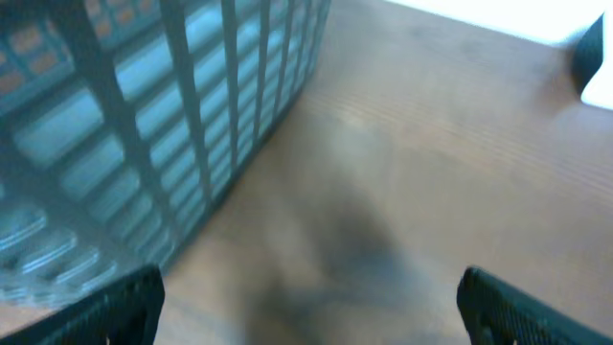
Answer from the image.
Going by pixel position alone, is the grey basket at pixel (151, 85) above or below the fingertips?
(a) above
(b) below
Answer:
a
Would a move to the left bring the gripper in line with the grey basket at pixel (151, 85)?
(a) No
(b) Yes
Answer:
b
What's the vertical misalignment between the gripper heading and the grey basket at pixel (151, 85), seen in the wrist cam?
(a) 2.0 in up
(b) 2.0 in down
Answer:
a
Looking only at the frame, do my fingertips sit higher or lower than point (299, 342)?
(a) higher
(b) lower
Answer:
a
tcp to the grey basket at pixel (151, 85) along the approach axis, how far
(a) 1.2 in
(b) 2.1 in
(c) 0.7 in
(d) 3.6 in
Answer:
b
